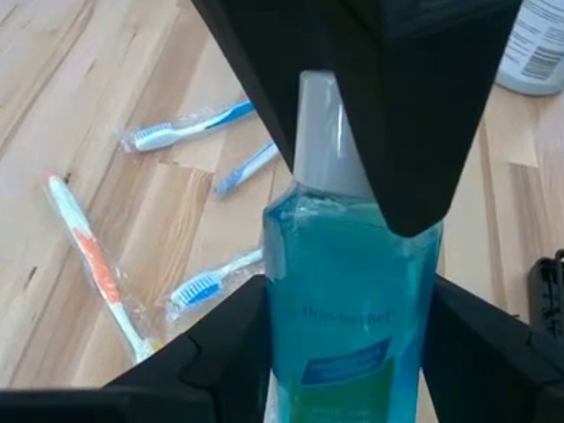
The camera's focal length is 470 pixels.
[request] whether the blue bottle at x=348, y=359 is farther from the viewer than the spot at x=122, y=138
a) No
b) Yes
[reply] a
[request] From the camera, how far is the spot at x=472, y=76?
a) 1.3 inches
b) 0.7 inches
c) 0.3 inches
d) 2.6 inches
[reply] d
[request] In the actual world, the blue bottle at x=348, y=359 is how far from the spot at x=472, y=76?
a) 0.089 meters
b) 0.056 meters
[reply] b
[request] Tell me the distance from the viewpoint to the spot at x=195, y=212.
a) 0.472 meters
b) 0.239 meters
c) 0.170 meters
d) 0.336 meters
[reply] d
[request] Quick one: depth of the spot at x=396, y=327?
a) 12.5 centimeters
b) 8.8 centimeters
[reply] b
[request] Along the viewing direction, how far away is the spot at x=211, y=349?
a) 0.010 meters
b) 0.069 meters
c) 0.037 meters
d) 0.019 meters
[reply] b
